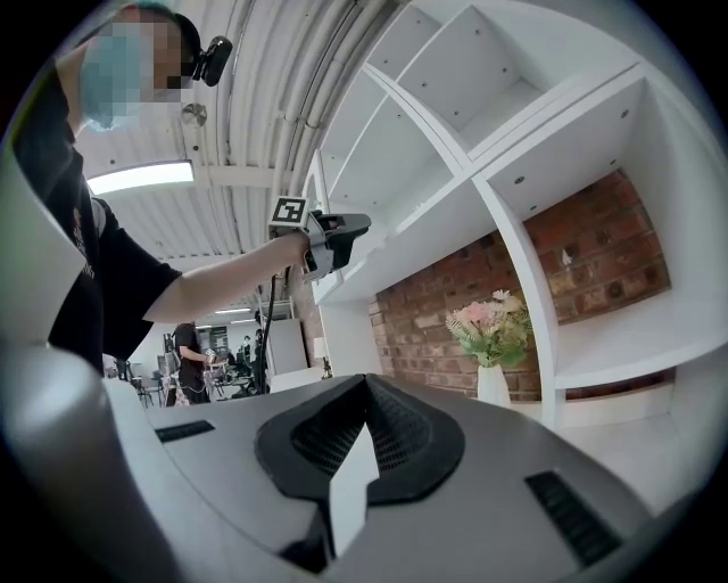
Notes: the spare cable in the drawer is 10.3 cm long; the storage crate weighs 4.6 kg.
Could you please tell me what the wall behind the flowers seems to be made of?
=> The wall seems to be made of brick.
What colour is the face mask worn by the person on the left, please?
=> Light blue
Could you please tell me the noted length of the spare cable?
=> 10.3 cm
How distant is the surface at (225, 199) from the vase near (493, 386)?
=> 2.808 m or so.
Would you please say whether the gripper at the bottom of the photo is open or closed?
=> It looks closed.
